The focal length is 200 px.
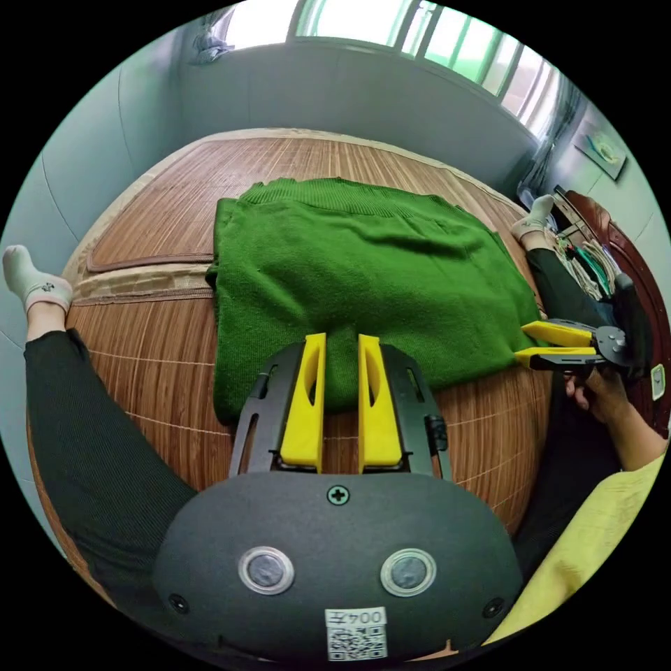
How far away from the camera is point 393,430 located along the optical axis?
0.233 feet

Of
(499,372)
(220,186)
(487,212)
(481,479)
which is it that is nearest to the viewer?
(481,479)

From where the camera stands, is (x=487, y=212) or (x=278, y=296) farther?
(x=487, y=212)

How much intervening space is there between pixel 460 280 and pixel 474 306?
0.042 m

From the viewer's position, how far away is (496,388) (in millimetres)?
196

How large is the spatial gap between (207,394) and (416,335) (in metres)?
0.209

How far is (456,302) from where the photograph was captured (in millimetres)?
213

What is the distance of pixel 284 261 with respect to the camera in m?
0.188

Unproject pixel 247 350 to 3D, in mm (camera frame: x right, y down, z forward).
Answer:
(-77, 8, 159)

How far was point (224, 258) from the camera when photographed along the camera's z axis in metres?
0.170

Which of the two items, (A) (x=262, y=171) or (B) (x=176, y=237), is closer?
(B) (x=176, y=237)

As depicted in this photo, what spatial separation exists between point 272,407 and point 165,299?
0.218m

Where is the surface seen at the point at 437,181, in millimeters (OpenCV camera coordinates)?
(322, -513, 461)

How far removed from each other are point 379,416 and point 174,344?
0.685 ft

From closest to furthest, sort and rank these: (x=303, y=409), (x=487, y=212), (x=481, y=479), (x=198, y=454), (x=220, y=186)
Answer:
1. (x=303, y=409)
2. (x=198, y=454)
3. (x=481, y=479)
4. (x=220, y=186)
5. (x=487, y=212)

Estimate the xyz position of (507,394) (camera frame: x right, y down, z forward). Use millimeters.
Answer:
(223, 70, 197)

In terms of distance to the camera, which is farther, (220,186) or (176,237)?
(220,186)

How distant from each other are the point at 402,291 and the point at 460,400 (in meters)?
0.133

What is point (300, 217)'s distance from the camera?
8.92 inches

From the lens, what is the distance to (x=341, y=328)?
0.594ft

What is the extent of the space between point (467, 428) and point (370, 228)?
27.6 cm

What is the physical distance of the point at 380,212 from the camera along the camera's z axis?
27.2cm

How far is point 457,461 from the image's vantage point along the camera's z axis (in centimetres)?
16.3
